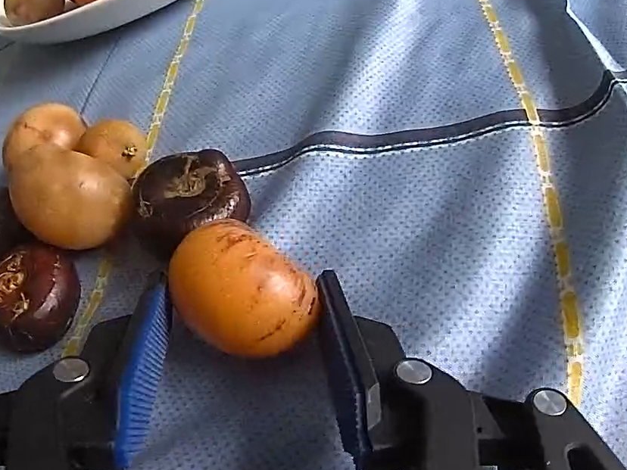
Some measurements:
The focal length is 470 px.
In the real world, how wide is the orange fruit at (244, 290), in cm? Close to 3.9 centimeters.
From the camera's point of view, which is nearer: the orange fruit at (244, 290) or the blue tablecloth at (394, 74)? The nearer one is the orange fruit.
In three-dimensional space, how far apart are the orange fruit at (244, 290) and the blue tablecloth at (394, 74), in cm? Roughly 11.7 centimeters in a straight line.
